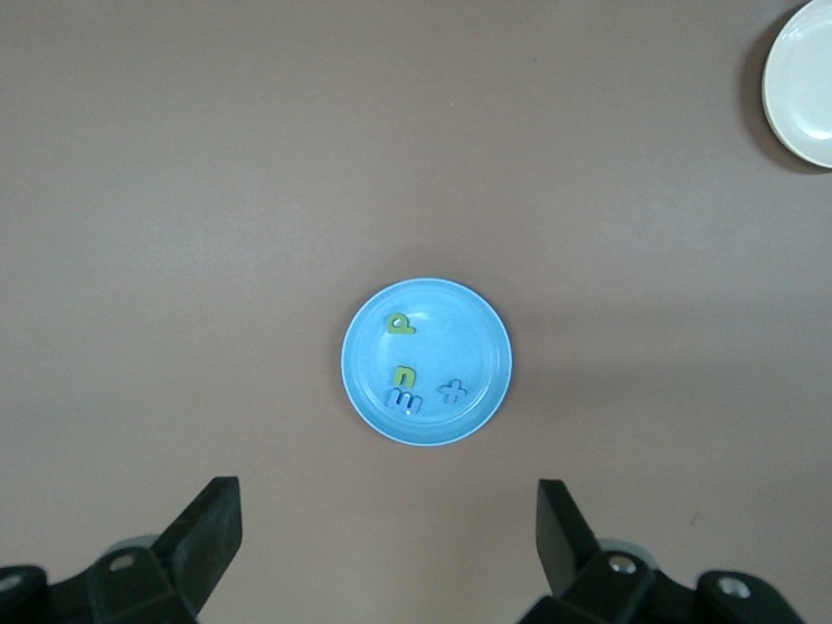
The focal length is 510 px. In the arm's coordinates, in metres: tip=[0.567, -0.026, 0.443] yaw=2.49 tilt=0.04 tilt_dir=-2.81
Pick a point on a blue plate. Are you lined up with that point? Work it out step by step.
Blue plate: at (425, 356)
Spot straight below the gripper: (404, 349)
Offset right in the image ≈ 0.025 m
Offset up in the image ≈ -0.010 m
Image right, in the arm's axes = (cos(yaw), sin(yaw)) = (cos(2.49), sin(2.49)) = (-0.795, 0.606)
Image up, in the arm's axes = (-sin(yaw), cos(yaw)) = (-0.606, -0.795)
Move = offset right * image right + offset up * image up = 0.025 * (-0.795, 0.606) + (-0.010) * (-0.606, -0.795) = (-0.014, 0.023) m
Goal = tip + move = (0.567, -0.026) + (-0.014, 0.023) = (0.553, -0.003) m
Distance to move = sqrt((-0.014)^2 + 0.023^2) = 0.027 m
Lined up (within 0.02 m)? 0.027 >= 0.02, so no
